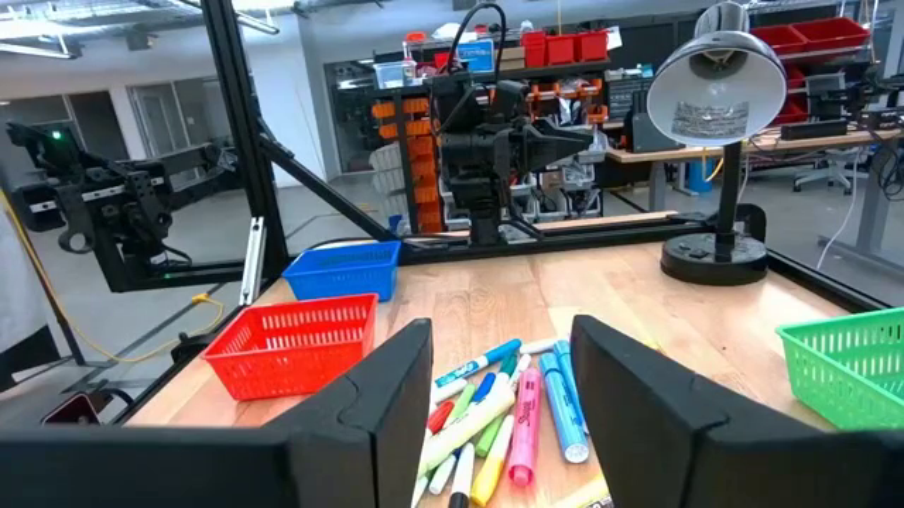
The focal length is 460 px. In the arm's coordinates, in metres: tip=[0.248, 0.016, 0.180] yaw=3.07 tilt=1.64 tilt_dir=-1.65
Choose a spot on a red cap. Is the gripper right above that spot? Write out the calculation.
Red cap: pixel (441, 414)
Where the gripper would land: below the image
Offset right in the image ≈ -0.044 m
Offset up in the image ≈ 0.222 m
Image right, in the arm's axes = (cos(yaw), sin(yaw)) = (cos(3.07), sin(3.07)) = (-0.997, 0.072)
Image up, in the arm's axes = (-sin(yaw), cos(yaw)) = (-0.072, -0.997)
Move = offset right × image right + offset up × image up = -0.044 × (-0.997, 0.072) + 0.222 × (-0.072, -0.997) = (0.028, -0.225) m
Goal = tip + move = (0.248, 0.016) + (0.028, -0.225) = (0.276, -0.209) m
Distance to move = √(0.028² + (-0.225)²) = 0.227 m
Lined up (within 0.02 m)? 0.227 ≥ 0.02, so no
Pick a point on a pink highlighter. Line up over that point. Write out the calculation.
Pink highlighter: pixel (523, 457)
Where the gripper would land: below the image
Offset right in the image ≈ 0.015 m
Offset up in the image ≈ 0.158 m
Image right, in the arm's axes = (cos(yaw), sin(yaw)) = (cos(3.07), sin(3.07)) = (-0.997, 0.072)
Image up, in the arm's axes = (-sin(yaw), cos(yaw)) = (-0.072, -0.997)
Move = offset right × image right + offset up × image up = 0.015 × (-0.997, 0.072) + 0.158 × (-0.072, -0.997) = (-0.026, -0.156) m
Goal = tip + move = (0.248, 0.016) + (-0.026, -0.156) = (0.222, -0.140) m
Distance to move = √((-0.026)² + (-0.156)²) = 0.158 m
Lined up before the move (within 0.02 m)? 0.158 ≥ 0.02, so no
